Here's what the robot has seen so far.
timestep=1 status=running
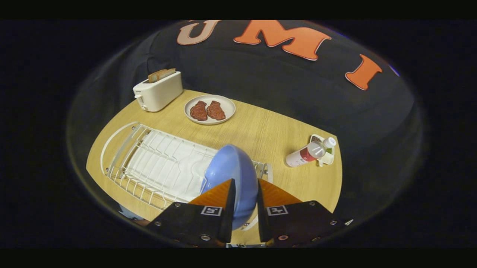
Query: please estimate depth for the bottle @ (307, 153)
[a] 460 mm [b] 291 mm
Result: b
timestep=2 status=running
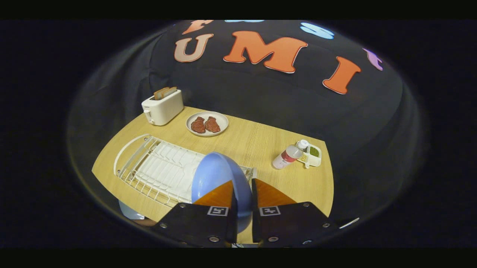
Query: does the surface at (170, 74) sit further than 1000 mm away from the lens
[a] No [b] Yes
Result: a
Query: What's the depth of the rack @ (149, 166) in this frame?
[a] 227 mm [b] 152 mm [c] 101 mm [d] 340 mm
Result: d
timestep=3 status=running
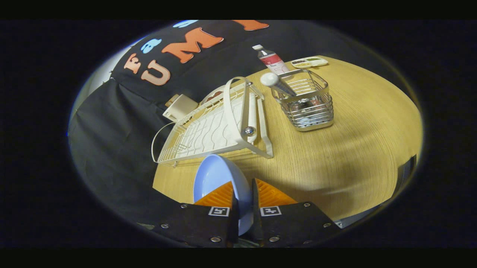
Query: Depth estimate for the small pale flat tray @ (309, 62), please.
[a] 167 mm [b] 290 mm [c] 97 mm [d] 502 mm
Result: b
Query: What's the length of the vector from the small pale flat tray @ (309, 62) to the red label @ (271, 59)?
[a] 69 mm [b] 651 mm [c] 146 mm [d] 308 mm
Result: c
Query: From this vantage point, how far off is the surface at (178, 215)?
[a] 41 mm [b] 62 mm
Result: b
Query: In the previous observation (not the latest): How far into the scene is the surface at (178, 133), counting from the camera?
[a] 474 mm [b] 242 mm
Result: a
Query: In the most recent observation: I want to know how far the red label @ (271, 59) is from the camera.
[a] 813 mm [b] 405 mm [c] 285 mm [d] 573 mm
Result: c
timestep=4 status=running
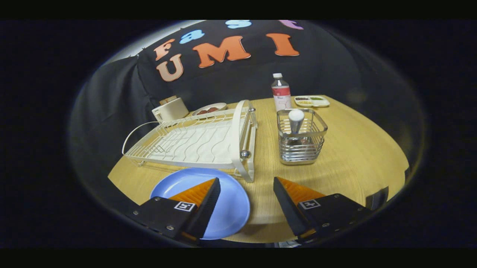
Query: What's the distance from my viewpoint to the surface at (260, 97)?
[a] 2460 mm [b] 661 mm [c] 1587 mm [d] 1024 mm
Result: b
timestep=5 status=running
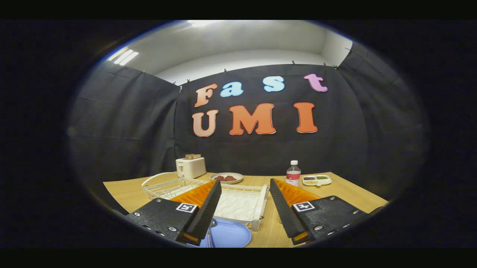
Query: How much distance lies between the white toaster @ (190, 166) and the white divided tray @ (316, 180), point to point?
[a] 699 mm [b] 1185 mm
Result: a
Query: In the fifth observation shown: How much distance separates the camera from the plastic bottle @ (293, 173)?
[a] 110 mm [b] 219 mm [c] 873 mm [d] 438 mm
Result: d
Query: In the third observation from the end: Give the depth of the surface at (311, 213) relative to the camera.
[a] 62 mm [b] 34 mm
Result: a
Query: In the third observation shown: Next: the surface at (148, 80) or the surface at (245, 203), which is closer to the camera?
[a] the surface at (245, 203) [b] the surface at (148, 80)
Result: a
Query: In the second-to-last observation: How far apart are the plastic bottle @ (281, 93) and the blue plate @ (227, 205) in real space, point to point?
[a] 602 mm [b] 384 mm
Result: b
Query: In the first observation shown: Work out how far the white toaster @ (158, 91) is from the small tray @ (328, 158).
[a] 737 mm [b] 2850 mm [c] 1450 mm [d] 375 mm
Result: a
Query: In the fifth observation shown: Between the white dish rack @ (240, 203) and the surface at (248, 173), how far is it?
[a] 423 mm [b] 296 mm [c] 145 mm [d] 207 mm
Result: a
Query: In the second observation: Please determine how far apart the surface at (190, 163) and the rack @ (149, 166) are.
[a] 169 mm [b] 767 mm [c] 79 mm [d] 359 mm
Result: a
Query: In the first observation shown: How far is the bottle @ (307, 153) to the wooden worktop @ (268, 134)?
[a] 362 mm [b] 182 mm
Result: b
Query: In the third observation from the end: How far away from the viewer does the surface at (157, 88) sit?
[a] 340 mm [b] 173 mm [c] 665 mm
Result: c
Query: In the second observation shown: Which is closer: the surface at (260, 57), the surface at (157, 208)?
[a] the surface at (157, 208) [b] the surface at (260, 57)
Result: a
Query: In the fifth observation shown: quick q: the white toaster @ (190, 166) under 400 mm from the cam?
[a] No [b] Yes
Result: a
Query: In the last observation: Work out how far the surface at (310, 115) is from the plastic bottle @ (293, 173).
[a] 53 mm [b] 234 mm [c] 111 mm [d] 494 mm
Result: d
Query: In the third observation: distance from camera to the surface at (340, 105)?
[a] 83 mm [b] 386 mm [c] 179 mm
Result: c
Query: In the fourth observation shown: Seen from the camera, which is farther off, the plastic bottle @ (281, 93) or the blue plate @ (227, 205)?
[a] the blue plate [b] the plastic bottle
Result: b
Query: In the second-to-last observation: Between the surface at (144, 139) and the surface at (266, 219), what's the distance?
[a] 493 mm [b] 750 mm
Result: a
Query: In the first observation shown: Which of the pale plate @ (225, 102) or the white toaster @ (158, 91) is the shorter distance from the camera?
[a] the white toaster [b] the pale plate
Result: a
